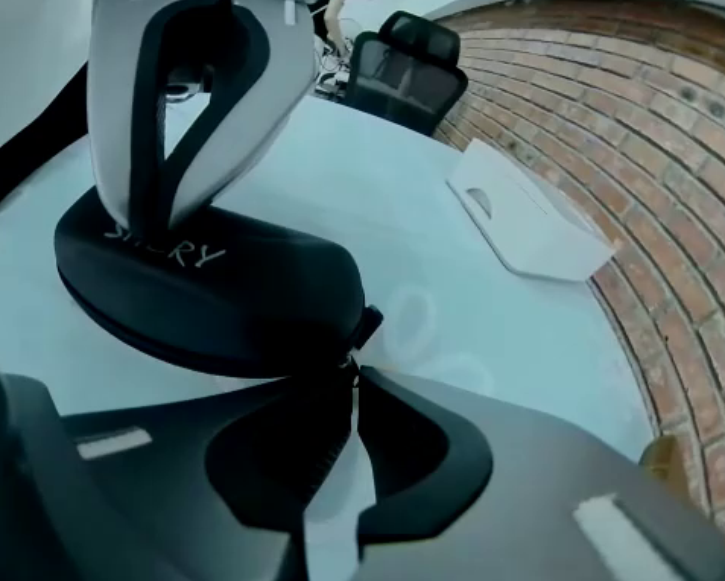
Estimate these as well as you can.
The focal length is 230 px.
How far is point x=493, y=292 from where the picture was taken (centimetres)? Tell me briefly.
Maybe 20.5 cm.
How far is point x=196, y=180 from where the picture was taken (centimetres)? Tell me briefly.
Maybe 5.6 cm.
How far is point x=505, y=84 from where the picture was taken (centimetres)? Tell me briefly.
Maybe 57.0 cm.
